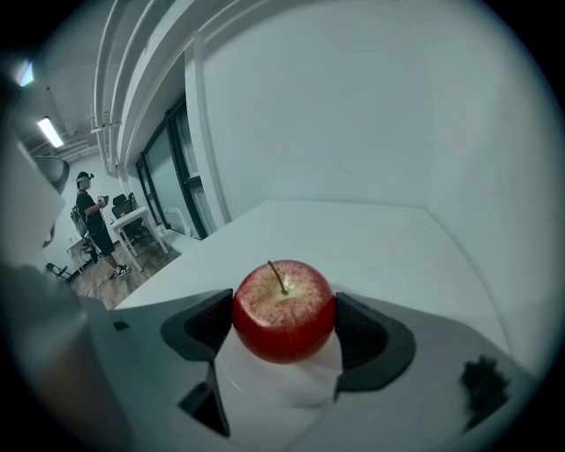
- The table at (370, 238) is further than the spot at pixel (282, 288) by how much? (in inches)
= 6.8
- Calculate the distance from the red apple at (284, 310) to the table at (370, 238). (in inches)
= 10.1
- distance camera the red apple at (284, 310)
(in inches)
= 2.4
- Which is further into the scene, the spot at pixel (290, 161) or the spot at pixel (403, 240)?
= spot at pixel (290, 161)
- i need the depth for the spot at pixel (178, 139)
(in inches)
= 43.1
